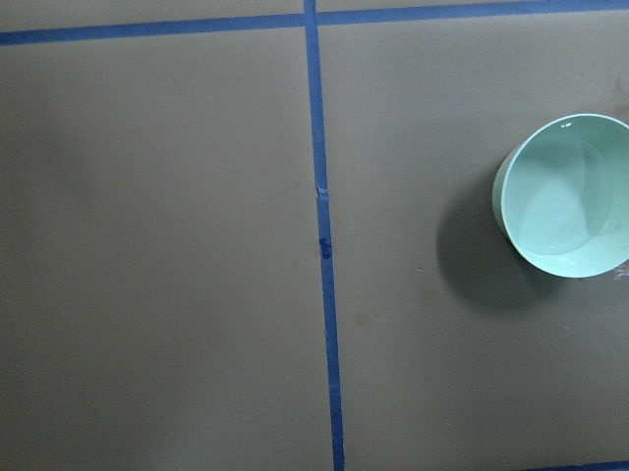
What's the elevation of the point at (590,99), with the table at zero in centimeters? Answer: 0.0
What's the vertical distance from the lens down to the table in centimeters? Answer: 36.7
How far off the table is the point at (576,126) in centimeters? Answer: 2.6
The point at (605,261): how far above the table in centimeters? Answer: 3.4
